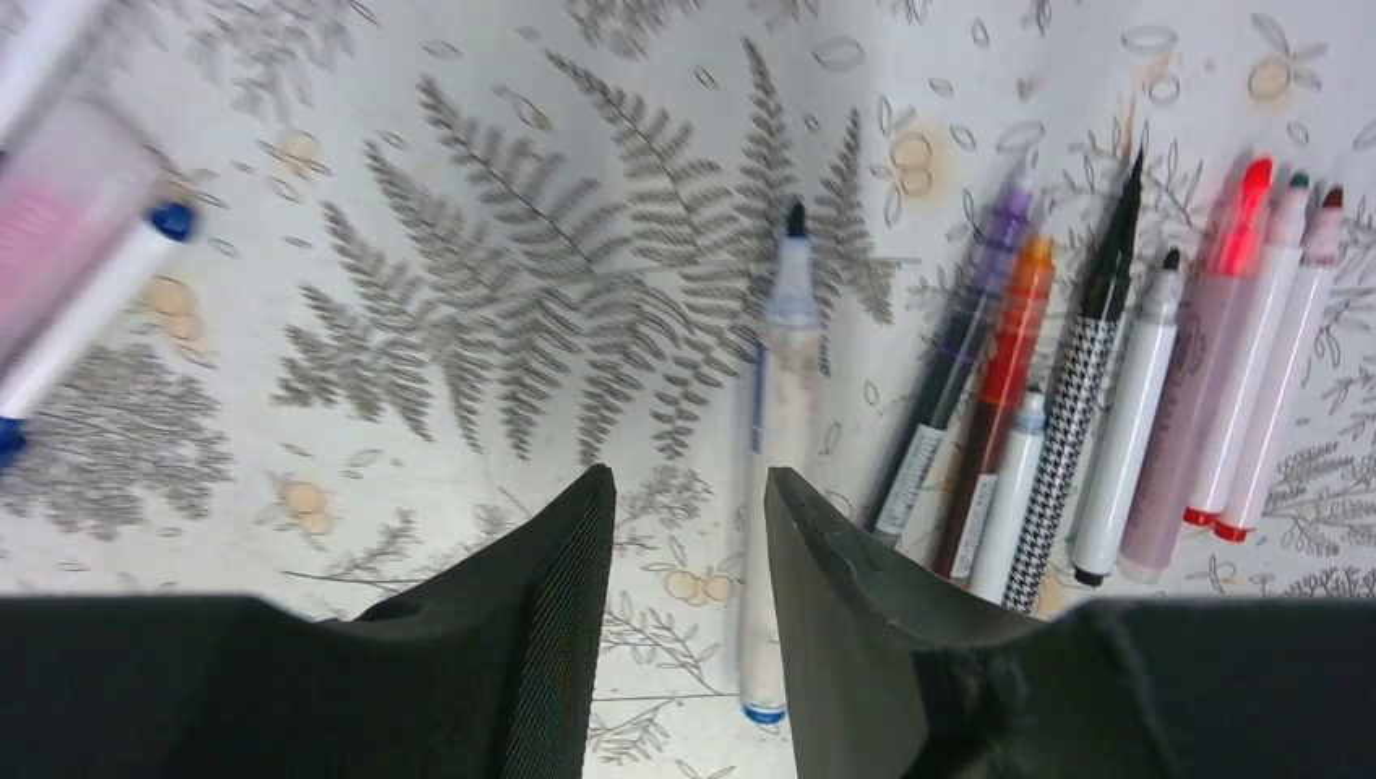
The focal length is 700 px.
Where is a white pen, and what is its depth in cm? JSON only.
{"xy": [1120, 453], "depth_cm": 17.3}
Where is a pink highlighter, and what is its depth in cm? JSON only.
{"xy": [1216, 307], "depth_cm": 16.4}
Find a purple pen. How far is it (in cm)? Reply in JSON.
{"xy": [972, 312], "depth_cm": 16.3}
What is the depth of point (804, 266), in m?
0.166
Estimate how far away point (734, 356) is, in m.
0.174
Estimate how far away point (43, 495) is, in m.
0.189
